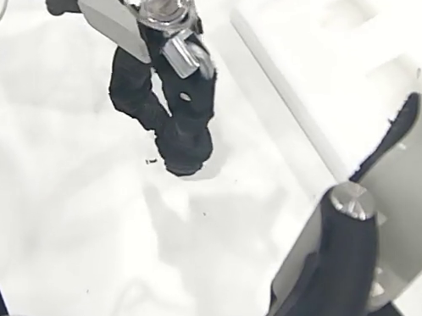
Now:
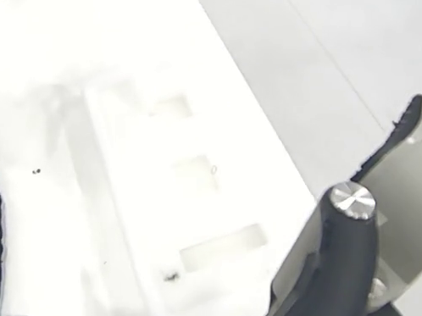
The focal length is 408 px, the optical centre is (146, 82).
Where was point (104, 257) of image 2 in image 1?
[313, 191]
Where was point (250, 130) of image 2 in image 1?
out of view
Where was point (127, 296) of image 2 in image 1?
hidden
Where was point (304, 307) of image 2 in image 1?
on the gripper
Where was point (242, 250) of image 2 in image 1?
out of view
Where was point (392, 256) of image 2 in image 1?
on the gripper
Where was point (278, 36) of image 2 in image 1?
out of view
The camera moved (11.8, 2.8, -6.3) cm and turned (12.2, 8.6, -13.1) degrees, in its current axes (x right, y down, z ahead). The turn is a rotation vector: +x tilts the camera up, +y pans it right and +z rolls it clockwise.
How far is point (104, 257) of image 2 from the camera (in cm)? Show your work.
In image 1: (313, 191)
Lens distortion: too large to triangulate
Depth ≈ 45.2 cm
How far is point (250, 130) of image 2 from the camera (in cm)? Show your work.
In image 1: out of view, so can't triangulate
Depth ≈ 50.7 cm
